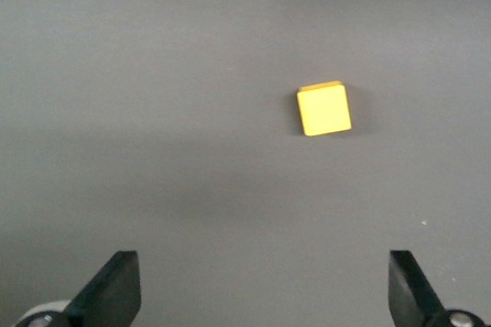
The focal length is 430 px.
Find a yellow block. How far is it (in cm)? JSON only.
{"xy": [323, 102], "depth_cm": 47.2}
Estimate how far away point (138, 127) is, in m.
0.54
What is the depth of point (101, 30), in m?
0.53
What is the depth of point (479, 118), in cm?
51.2
